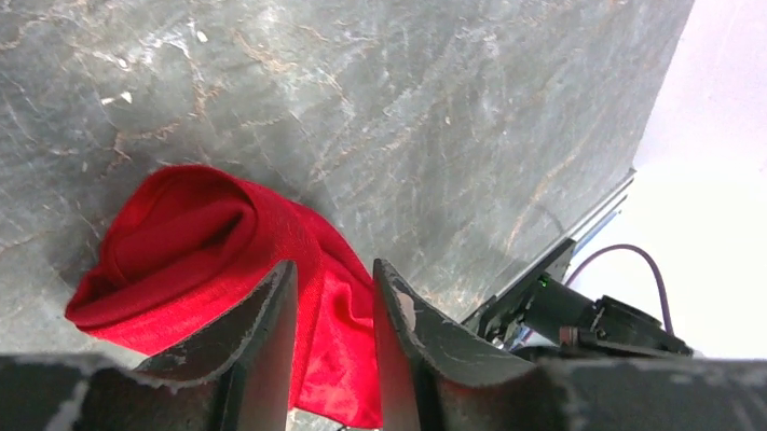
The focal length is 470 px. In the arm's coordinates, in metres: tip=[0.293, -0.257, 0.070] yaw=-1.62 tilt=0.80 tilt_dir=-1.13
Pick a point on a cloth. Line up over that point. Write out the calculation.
Cloth: at (205, 230)
Going straight down, the gripper lands at: (289, 238)
Offset right in the image ≈ -0.025 m
Offset up in the image ≈ 0.010 m
Image right, in the arm's axes = (cos(yaw), sin(yaw)) = (cos(-1.62), sin(-1.62)) = (-0.049, -0.999)
Image up, in the arm's axes = (-sin(yaw), cos(yaw)) = (0.999, -0.049)
Move = offset right * image right + offset up * image up = -0.025 * (-0.049, -0.999) + 0.010 * (0.999, -0.049) = (0.011, 0.024) m
Target = tip + move = (0.293, -0.257) + (0.011, 0.024) = (0.304, -0.233) m
Distance to move = sqrt(0.011^2 + 0.024^2) = 0.026 m
Lined up to begin with (within 0.02 m)? 0.026 >= 0.02, so no
